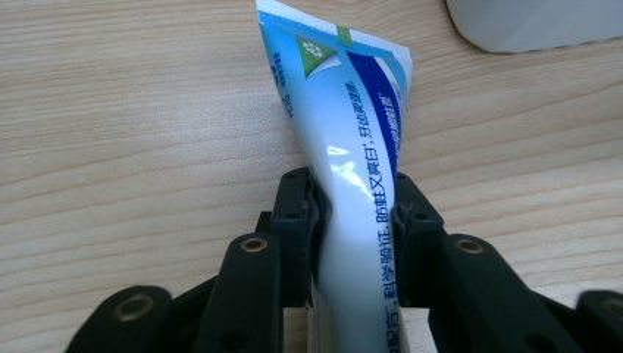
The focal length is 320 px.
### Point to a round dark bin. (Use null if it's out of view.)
null

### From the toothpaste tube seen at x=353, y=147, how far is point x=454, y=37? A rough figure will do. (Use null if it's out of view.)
88 mm.

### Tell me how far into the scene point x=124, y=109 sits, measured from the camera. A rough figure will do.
127 mm.

